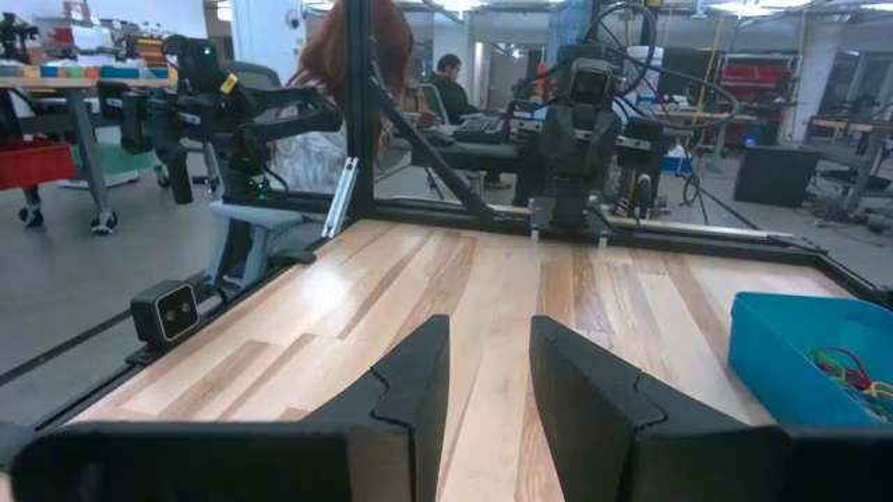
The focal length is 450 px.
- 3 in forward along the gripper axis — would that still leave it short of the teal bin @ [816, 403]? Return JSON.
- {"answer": true}
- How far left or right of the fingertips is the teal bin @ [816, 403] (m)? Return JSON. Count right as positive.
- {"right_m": 0.243}
